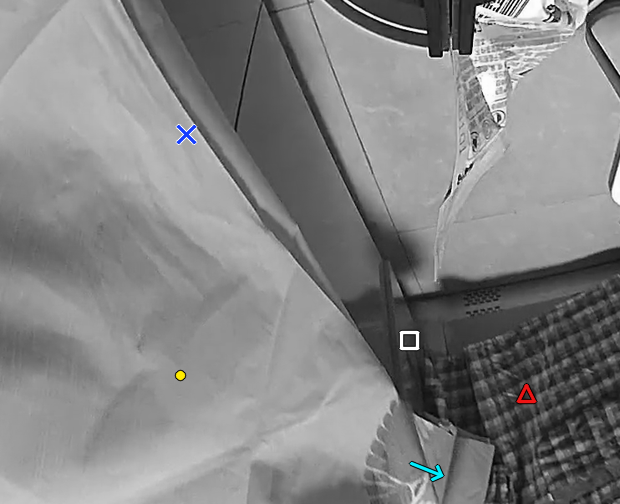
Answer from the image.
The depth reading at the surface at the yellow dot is 19.2 centimeters.
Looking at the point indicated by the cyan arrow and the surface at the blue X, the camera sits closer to the surface at the blue X.
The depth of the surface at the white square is 108.1 centimeters.
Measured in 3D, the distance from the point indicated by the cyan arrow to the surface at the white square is 38.2 centimeters.
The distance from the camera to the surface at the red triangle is 108.8 centimeters.
